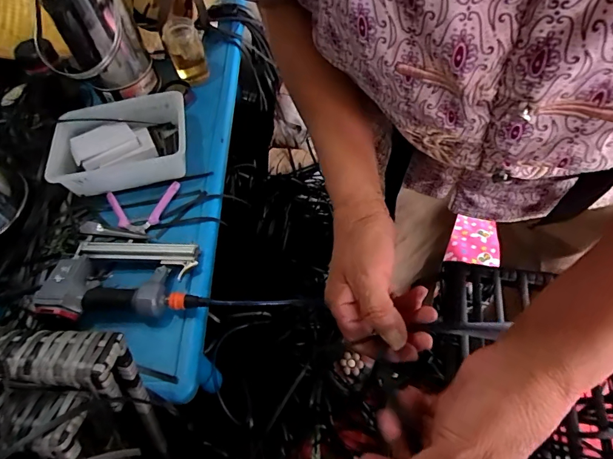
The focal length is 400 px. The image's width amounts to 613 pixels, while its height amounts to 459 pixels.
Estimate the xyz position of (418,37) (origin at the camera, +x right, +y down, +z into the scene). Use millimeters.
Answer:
(52, -90, 189)

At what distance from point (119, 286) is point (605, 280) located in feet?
2.110

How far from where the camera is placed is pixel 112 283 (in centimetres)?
66.5

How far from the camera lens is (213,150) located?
0.859 m

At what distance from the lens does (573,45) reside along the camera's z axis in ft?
0.502

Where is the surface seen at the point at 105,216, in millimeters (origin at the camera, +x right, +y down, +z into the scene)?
(-397, -26, 771)

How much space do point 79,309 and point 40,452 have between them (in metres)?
0.254

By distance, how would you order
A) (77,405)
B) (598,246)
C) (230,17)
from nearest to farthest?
1. (598,246)
2. (77,405)
3. (230,17)

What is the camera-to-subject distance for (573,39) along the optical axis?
0.500ft

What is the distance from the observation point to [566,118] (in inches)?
7.36

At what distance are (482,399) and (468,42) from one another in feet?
0.670

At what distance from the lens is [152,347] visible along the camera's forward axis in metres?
0.631

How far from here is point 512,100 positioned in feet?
0.622

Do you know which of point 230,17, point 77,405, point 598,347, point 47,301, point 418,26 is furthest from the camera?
point 230,17

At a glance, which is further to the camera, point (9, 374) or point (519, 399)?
point (9, 374)

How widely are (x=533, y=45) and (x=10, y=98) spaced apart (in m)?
1.194

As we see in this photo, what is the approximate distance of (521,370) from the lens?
25.1 centimetres

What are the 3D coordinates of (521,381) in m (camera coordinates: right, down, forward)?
(0.129, 0.091, 0.246)

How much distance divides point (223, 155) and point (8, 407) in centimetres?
57.8

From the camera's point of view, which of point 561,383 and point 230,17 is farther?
point 230,17

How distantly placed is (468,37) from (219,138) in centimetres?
75.6

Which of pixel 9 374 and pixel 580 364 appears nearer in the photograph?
pixel 580 364

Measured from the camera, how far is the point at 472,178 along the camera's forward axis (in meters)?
0.366
